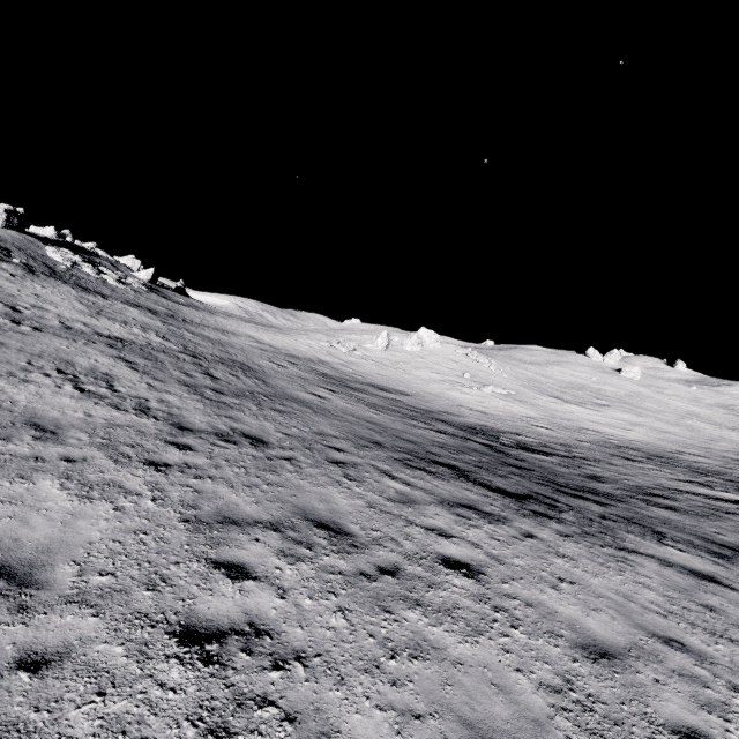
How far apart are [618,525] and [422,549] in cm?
736

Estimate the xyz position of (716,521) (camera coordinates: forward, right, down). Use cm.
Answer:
(1339, 1257, 550)

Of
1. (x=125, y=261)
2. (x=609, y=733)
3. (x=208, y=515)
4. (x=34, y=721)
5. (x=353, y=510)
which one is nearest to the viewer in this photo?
(x=34, y=721)

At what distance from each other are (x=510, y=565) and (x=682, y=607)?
3.33 m

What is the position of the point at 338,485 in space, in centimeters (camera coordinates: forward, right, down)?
(834, -69, 262)

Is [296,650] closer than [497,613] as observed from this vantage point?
Yes

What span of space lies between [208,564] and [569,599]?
5.85m

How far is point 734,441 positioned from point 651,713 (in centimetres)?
4974

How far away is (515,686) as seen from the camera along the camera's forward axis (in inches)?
169

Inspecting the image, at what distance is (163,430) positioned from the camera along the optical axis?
28.9 feet

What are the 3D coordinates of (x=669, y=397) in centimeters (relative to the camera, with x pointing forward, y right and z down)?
(5878, 4767, 450)

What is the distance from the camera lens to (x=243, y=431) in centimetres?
1014

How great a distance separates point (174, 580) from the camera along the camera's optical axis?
4543 millimetres

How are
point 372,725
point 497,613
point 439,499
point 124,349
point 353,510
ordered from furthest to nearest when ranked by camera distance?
1. point 124,349
2. point 439,499
3. point 353,510
4. point 497,613
5. point 372,725

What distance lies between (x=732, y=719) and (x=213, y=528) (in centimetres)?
730

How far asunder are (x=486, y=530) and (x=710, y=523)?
35.8 feet

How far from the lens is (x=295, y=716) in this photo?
338 cm

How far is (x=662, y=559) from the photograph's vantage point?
352 inches

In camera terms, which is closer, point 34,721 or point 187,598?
point 34,721

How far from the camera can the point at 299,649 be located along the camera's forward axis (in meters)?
4.05

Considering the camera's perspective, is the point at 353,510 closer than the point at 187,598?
No

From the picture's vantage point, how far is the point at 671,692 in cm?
481

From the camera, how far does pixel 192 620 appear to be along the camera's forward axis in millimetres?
4066
